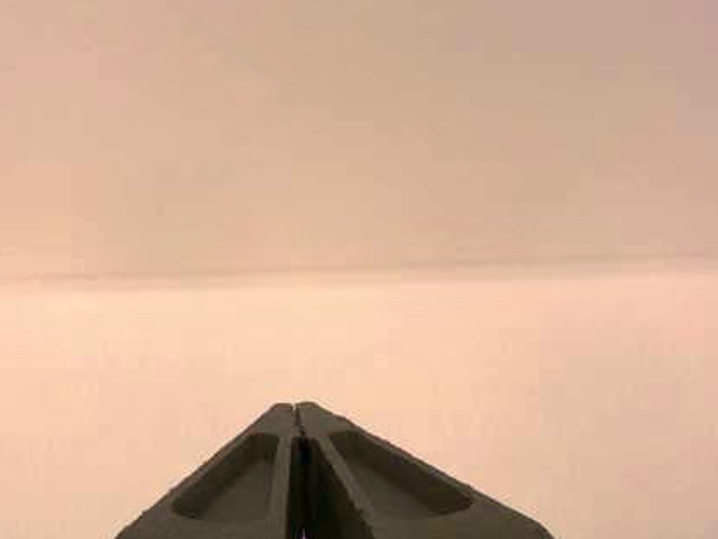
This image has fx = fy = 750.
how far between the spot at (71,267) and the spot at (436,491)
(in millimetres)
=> Around 628 mm, point to point.
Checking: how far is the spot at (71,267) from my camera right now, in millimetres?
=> 662 mm from the camera.
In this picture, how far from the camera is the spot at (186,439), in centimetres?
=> Looks like 54.7 cm.
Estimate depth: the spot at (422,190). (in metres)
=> Somewhere near 0.667 m.
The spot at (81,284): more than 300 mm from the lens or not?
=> Yes
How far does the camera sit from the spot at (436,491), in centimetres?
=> Approximately 9.8 cm.
